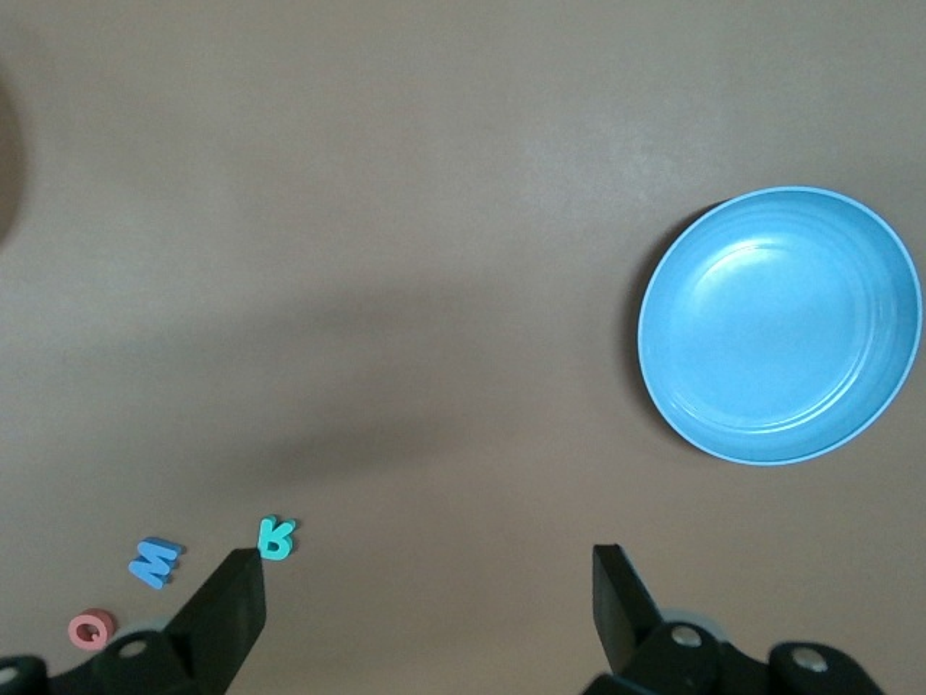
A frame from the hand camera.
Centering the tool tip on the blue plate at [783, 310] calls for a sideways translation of 9.6 in right.
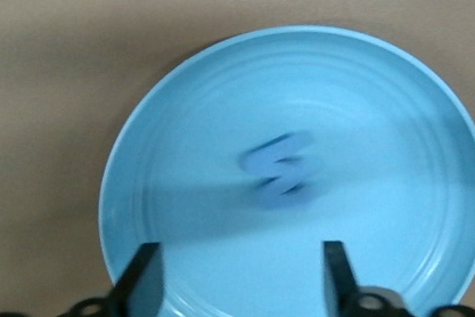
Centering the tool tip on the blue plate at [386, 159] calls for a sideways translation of 2.9 in right.
